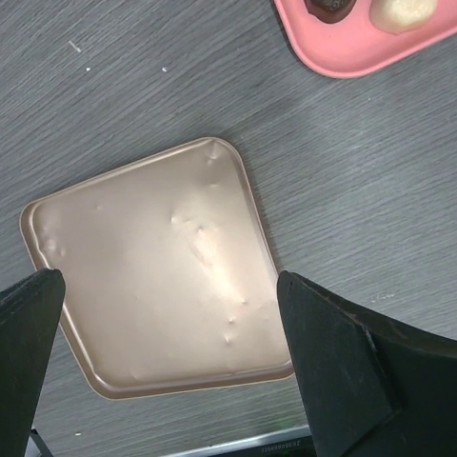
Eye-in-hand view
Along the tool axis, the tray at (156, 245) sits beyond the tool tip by 0.09 metres.
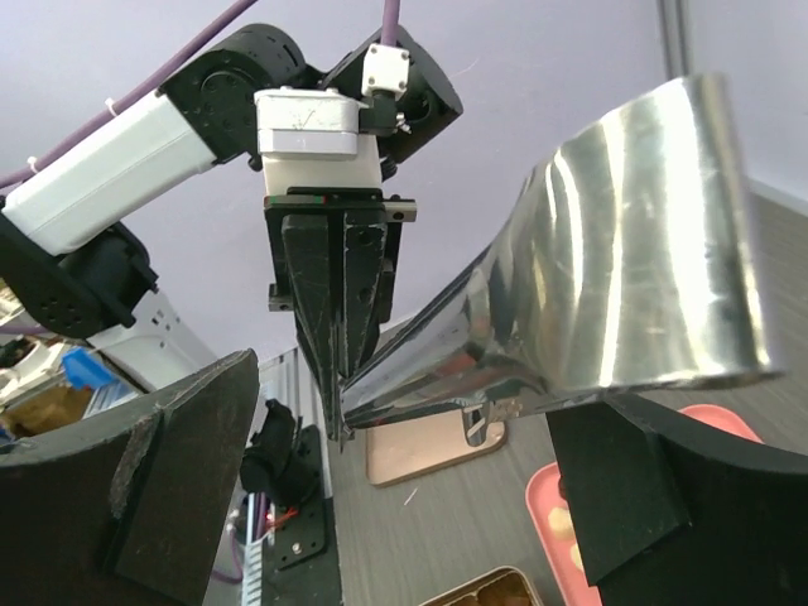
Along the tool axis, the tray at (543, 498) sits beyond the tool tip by 0.09 metres.
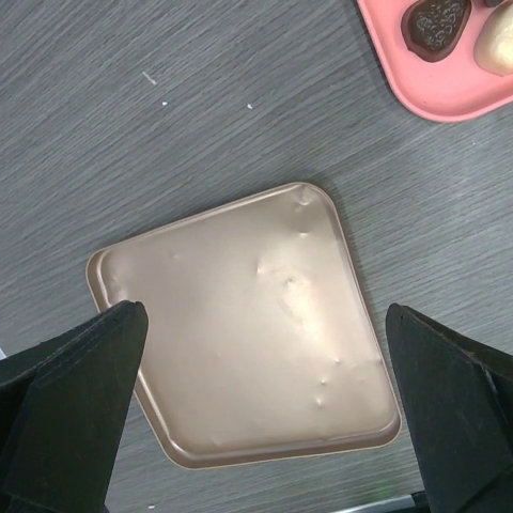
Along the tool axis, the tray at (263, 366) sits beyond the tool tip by 0.05 metres.
